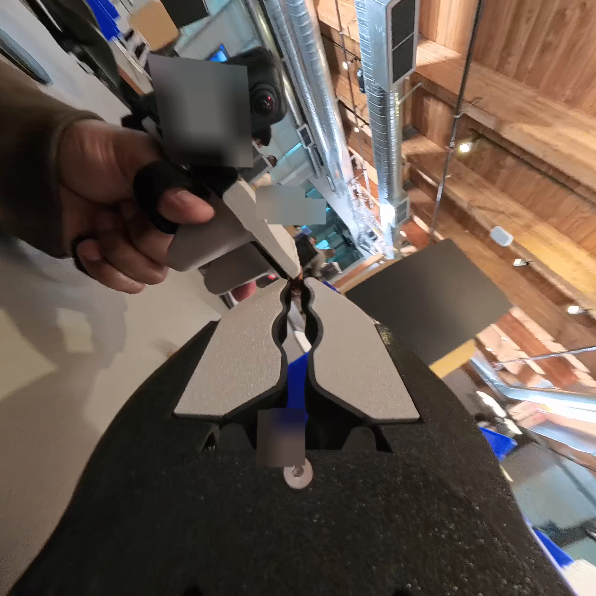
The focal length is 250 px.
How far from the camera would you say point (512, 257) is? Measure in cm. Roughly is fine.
Roughly 383cm from the viewpoint.

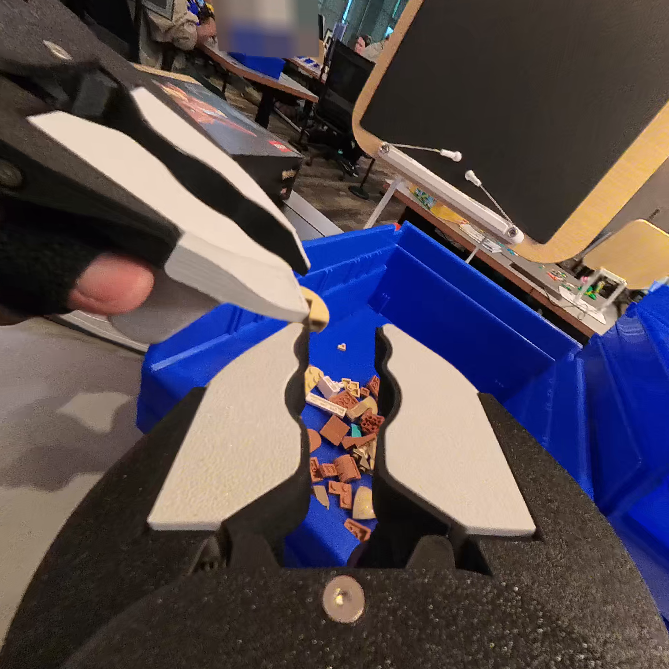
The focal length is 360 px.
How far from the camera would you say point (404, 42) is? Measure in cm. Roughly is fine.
Roughly 45cm from the viewpoint.

